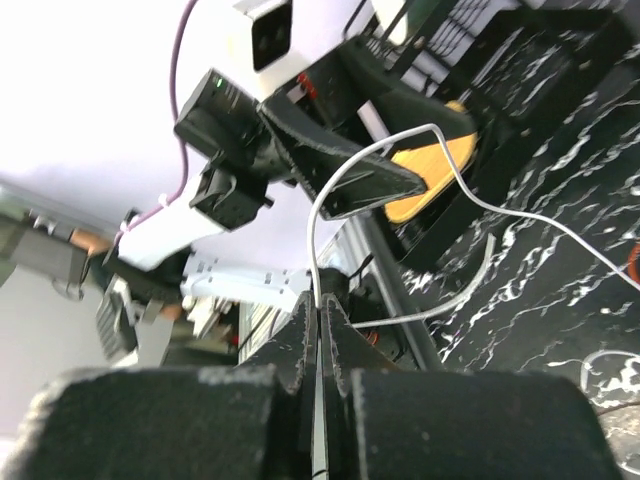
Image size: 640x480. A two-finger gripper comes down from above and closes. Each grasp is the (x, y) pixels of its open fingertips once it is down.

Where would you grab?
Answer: [[457, 290], [469, 307]]

